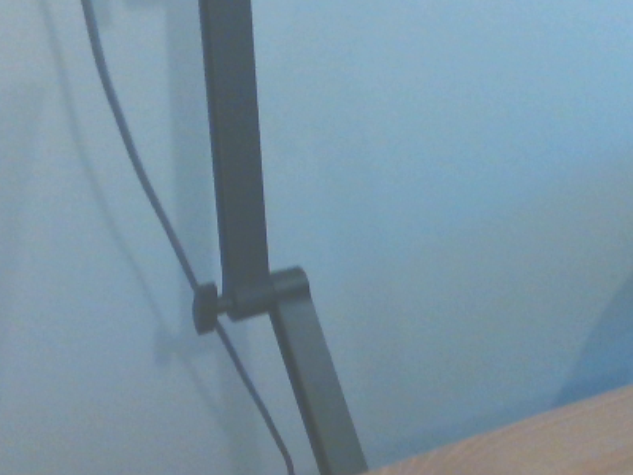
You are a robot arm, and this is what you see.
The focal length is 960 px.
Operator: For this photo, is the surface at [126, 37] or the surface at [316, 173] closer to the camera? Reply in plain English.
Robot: That's the surface at [126, 37].
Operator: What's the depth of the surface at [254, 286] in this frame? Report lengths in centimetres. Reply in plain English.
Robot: The camera is 60.3 centimetres from the surface at [254, 286].
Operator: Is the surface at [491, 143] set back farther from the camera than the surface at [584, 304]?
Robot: no
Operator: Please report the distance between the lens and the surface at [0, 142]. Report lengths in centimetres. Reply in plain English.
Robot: About 65.0 centimetres.
